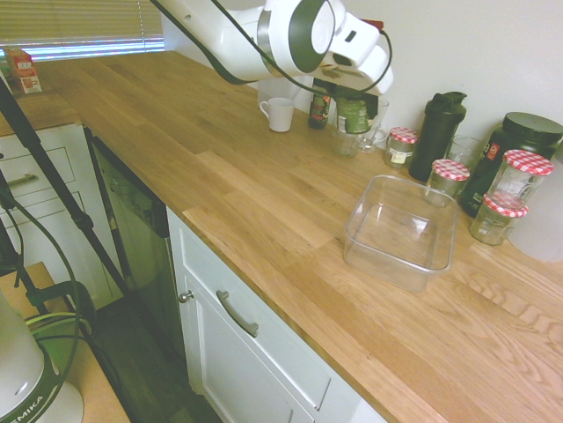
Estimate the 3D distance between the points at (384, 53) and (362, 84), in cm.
6.3
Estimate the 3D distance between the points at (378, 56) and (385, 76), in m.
0.037
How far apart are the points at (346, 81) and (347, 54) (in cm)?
9.8
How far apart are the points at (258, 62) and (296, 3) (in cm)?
8.5
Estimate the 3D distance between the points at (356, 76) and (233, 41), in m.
0.221
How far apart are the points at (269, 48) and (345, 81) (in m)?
0.216
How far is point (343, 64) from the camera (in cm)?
55.6
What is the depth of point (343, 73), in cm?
60.1
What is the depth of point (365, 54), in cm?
52.2
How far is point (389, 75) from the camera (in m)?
0.566
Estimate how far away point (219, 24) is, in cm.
46.9
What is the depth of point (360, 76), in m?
0.575
